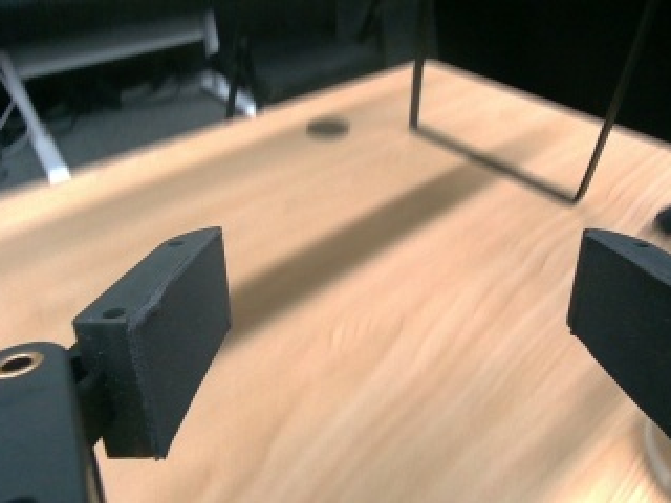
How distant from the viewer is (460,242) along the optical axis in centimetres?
39.3

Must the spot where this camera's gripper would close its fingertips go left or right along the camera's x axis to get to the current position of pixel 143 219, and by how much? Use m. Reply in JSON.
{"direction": "left", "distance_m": 0.188}

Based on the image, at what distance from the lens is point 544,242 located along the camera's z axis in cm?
39.0

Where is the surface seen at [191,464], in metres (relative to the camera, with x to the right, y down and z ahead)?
(-0.079, 0.118, 0.257)

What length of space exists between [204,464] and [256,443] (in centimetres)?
3.0

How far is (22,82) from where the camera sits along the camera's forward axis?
1.80 metres

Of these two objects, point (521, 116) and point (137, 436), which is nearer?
point (137, 436)

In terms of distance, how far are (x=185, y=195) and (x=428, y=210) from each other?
0.773 ft

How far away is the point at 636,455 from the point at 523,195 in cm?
26.4

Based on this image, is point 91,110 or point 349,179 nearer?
point 349,179

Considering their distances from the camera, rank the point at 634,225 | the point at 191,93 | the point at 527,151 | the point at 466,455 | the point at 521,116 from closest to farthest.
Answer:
the point at 466,455 → the point at 634,225 → the point at 527,151 → the point at 521,116 → the point at 191,93

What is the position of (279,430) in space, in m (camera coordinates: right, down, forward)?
(-0.032, 0.105, 0.270)

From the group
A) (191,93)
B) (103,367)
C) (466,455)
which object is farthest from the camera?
(191,93)

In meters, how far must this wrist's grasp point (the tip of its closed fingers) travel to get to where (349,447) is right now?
0.18

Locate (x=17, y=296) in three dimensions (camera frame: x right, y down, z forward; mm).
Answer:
(-230, 33, 343)

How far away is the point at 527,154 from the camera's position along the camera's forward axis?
50.2cm

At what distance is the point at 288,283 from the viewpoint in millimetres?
358

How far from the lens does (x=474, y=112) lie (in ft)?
1.95

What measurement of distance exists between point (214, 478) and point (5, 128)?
2.06 m

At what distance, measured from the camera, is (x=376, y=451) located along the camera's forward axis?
259 millimetres

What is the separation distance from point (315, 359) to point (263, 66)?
116.0 centimetres

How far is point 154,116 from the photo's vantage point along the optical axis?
1.89 m

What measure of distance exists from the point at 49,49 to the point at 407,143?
1764 mm

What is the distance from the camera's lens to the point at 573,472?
0.24 meters

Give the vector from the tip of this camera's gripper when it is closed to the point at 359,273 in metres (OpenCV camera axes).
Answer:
(0.003, 0.010, 0.253)

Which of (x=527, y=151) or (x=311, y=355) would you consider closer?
(x=311, y=355)

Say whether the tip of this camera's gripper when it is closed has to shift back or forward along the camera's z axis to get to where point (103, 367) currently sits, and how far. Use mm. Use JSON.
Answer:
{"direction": "back", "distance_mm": 42}
